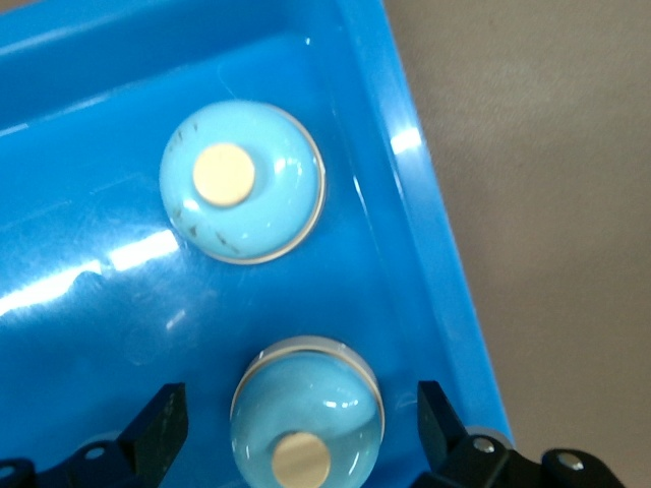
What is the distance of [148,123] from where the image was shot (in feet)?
0.548

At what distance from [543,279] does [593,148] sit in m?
0.058

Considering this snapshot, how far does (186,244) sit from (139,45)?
0.262ft

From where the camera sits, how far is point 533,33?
162mm

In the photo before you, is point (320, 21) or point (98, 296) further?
point (98, 296)

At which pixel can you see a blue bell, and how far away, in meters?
(310, 402), 0.134 meters

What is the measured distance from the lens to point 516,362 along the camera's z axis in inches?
6.69

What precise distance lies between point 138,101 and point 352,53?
0.095 meters

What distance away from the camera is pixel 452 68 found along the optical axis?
0.537ft

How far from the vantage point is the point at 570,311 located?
16.8 cm

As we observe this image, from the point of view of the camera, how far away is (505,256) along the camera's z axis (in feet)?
0.549

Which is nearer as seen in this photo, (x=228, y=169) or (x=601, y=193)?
(x=228, y=169)

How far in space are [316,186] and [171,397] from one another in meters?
0.090

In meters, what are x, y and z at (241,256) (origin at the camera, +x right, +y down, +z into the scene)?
(-0.031, 0.004, 0.142)

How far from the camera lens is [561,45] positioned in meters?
0.162

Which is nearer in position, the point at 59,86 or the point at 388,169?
the point at 388,169

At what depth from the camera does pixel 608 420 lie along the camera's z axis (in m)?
0.170

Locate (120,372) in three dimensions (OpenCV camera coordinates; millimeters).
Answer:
(-92, 57, 174)
